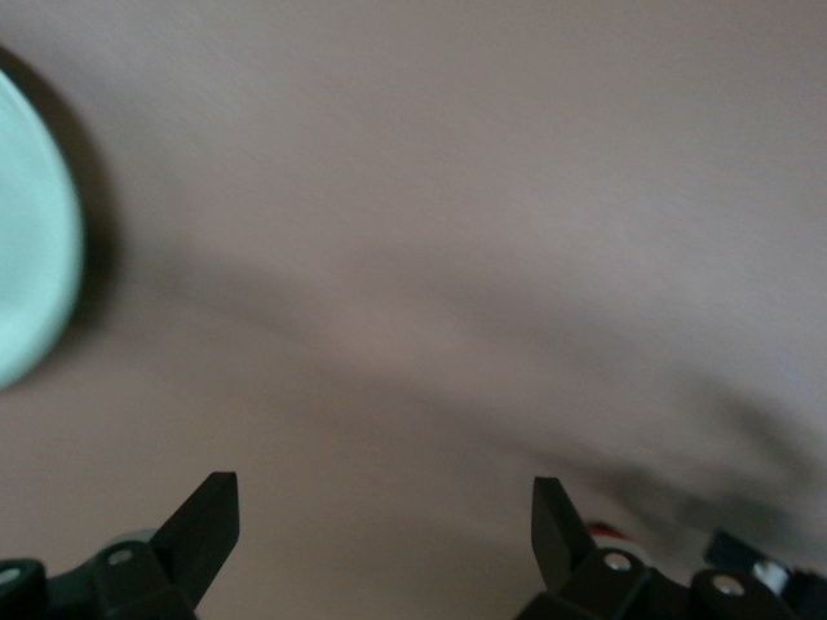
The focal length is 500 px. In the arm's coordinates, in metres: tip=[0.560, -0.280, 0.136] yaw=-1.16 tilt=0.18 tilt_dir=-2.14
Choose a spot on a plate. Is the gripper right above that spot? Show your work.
Plate: pixel (41, 226)
Going straight down, the gripper lands at: (376, 366)
Offset right in the picture ≈ -0.168 m
Offset up in the picture ≈ 0.087 m
Picture right, in the arm's axes = (cos(yaw), sin(yaw)) = (cos(-1.16), sin(-1.16)) = (0.399, -0.917)
Picture up, in the arm's axes = (-sin(yaw), cos(yaw)) = (0.917, 0.399)
Move = offset right · picture right + offset up · picture up = -0.168 · (0.399, -0.917) + 0.087 · (0.917, 0.399) = (0.013, 0.189) m
Target = tip + move = (0.560, -0.280) + (0.013, 0.189) = (0.573, -0.091) m
Length of the move = √(0.013² + 0.189²) = 0.189 m
Lined up (within 0.02 m)? 0.189 ≥ 0.02, so no
